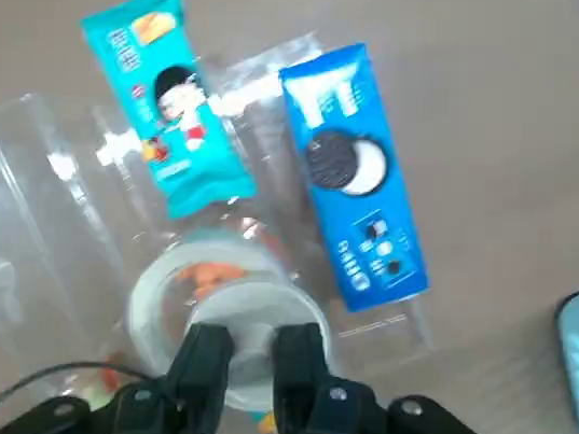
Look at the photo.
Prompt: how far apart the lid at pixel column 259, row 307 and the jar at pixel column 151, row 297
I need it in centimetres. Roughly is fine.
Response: 7 centimetres

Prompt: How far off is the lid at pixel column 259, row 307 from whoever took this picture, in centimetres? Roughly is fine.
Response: 16 centimetres

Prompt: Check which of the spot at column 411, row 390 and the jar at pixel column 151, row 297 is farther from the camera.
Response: the spot at column 411, row 390

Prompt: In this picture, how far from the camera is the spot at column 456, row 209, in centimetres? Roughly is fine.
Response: 37 centimetres

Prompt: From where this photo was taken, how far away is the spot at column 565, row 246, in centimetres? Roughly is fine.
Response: 39 centimetres

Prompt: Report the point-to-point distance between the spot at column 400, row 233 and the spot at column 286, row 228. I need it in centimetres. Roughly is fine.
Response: 11 centimetres

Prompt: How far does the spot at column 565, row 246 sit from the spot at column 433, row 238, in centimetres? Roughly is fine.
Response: 12 centimetres

